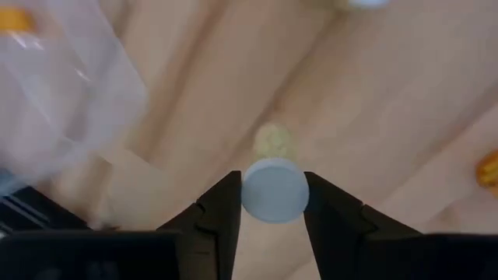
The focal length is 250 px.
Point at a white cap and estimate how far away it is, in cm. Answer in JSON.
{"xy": [275, 189], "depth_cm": 9.7}
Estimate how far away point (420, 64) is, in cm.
19.4
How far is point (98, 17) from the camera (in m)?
0.220
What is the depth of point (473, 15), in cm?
17.8
